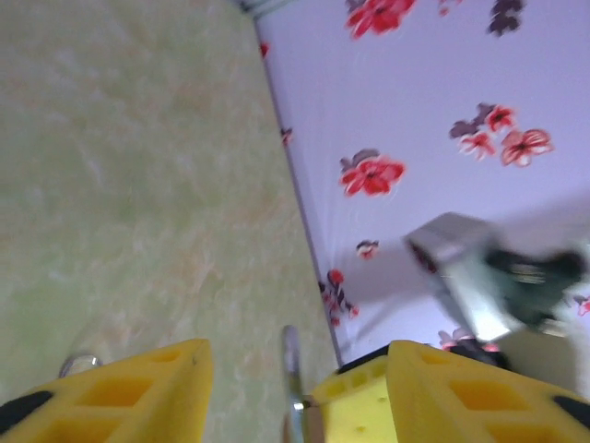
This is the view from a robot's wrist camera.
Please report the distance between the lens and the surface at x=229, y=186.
I'd estimate 49 cm.
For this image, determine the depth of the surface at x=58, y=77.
I'd say 30 cm.
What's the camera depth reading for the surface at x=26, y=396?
Looks like 6 cm.
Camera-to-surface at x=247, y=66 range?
Roughly 61 cm.
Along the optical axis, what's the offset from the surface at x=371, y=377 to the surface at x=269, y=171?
Roughly 43 cm farther from the camera.
